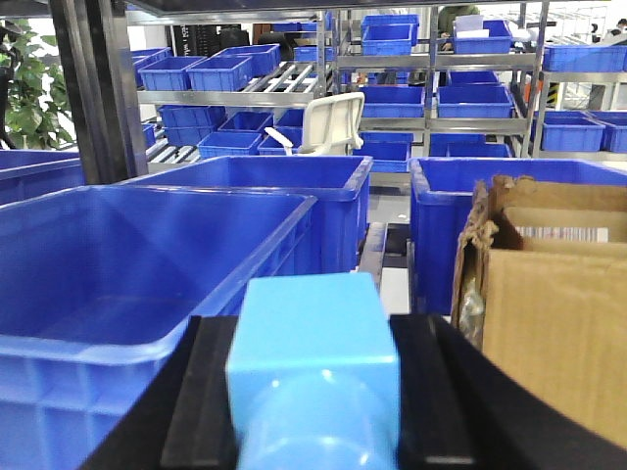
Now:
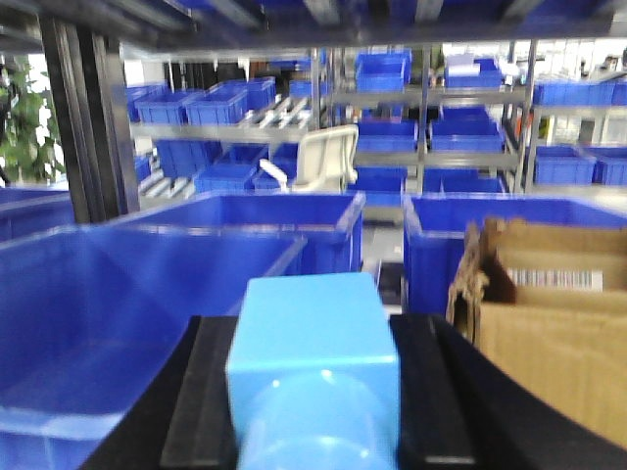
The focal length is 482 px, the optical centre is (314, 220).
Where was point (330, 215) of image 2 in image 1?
[337, 178]
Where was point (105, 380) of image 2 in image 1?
[122, 332]
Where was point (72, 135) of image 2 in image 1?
[80, 98]
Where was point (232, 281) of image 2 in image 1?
[243, 240]
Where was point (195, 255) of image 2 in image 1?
[206, 213]
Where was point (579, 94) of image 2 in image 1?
[590, 59]
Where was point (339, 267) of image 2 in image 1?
[347, 227]
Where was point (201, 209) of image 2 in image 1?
[209, 170]
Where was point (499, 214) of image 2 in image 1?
[507, 174]
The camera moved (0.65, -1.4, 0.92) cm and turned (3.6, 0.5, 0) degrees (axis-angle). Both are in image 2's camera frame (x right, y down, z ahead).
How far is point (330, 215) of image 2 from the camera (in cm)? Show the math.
Match in image 1: (337, 178)
Lens distortion: small
With the camera's turn undone = (337, 178) rotated by (-3.6, -0.5, 0) degrees = (333, 208)
Parallax in y = 208 - 215 = -7 px, too small to triangulate
Estimated depth ≈ 102.3 cm
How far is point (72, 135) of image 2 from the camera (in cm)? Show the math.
Match in image 1: (80, 98)
Lens distortion: small
With the camera's turn undone = (80, 98) rotated by (-3.6, -0.5, 0) degrees = (78, 129)
Parallax in x = 78 - 72 = 6 px, too small to triangulate
Estimated depth ≈ 86.0 cm
